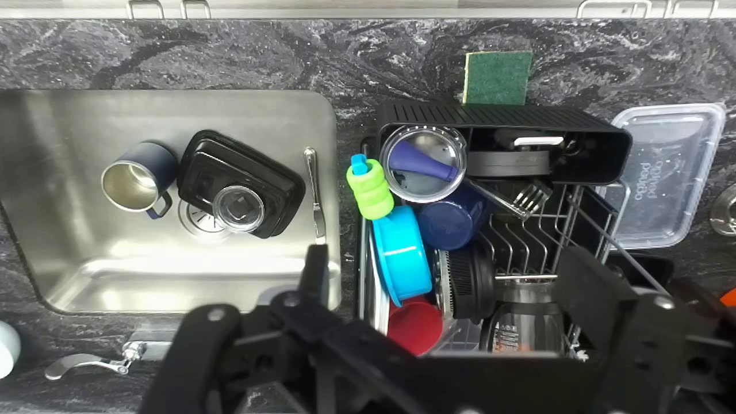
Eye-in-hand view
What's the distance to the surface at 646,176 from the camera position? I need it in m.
0.624 meters
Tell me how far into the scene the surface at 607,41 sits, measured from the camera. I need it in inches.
21.3 inches
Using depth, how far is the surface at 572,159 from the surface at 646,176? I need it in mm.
258 millimeters
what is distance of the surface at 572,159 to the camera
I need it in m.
0.451 meters
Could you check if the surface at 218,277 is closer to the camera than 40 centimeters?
No
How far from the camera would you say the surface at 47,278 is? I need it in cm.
76.9 centimeters
